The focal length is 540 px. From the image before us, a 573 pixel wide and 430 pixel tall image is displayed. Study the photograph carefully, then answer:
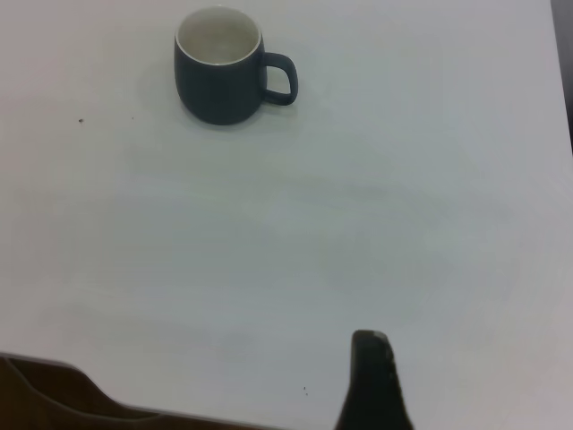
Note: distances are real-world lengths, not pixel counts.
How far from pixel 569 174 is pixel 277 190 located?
11.91 inches

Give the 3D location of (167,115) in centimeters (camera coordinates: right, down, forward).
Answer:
(-12.1, -11.1, 57.9)

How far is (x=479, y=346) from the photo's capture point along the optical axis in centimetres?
47.6

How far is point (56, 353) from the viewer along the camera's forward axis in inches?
17.98

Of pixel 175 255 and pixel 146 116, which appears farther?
pixel 146 116

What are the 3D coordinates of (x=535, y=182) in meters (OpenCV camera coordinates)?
(0.259, -0.038, 0.559)

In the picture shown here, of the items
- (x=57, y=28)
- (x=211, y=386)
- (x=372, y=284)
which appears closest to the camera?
(x=211, y=386)

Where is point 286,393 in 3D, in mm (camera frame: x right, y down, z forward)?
(4, 143, 450)

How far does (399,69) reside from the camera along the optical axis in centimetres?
62.5

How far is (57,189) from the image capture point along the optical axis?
0.53m

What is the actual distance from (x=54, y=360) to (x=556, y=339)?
0.43m

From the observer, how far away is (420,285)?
50.0 centimetres

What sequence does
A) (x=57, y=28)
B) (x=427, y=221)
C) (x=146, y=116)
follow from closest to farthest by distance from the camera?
1. (x=427, y=221)
2. (x=146, y=116)
3. (x=57, y=28)

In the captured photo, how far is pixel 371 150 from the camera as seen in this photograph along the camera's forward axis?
57.0 cm

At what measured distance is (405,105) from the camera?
600 mm

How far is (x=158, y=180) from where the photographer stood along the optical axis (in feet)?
1.77

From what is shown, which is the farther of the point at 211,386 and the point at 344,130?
the point at 344,130

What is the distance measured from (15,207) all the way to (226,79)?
0.23m

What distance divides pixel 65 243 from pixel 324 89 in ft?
1.03

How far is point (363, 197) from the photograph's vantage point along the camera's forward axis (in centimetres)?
54.2

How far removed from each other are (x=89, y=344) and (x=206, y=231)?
141 millimetres

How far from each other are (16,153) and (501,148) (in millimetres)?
497
